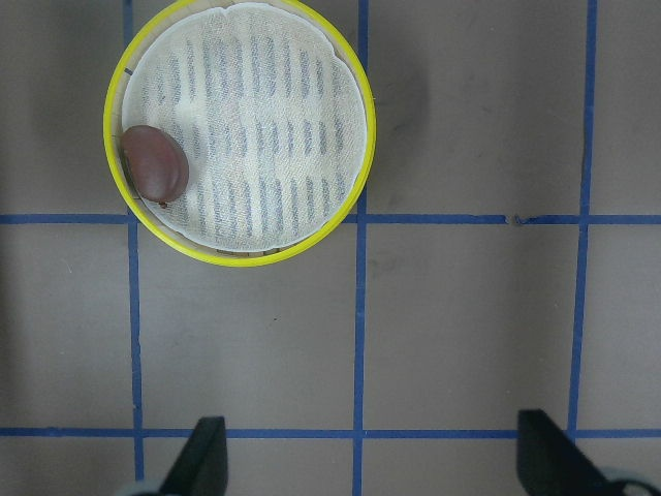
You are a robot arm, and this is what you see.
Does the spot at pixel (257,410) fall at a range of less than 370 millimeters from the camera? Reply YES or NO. NO.
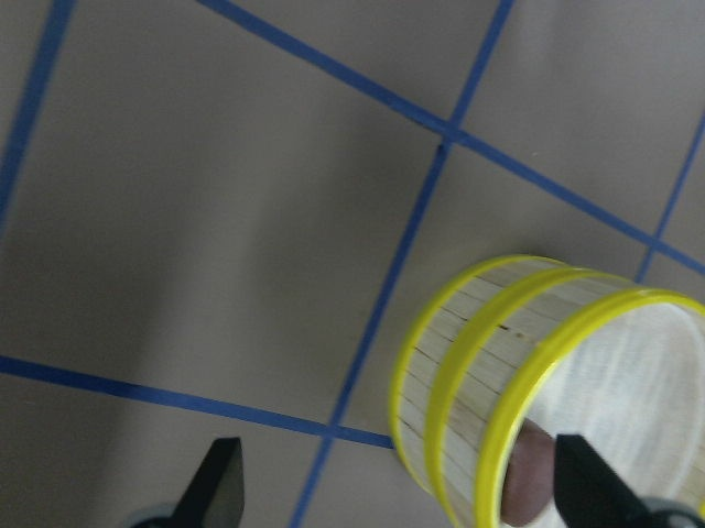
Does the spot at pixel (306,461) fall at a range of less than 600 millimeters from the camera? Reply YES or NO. YES.
